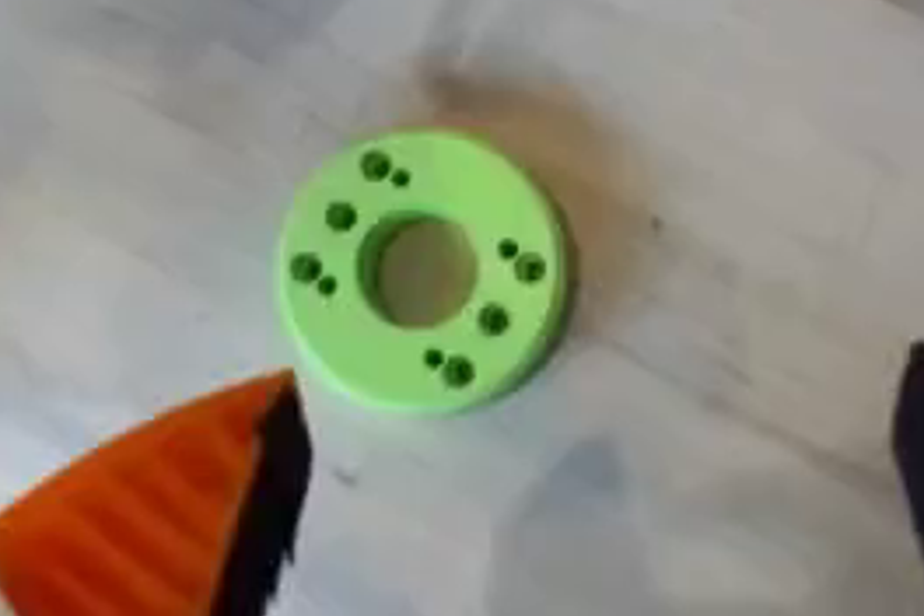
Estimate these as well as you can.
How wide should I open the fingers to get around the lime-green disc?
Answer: About 93 millimeters
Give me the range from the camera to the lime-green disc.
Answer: About 403 millimeters
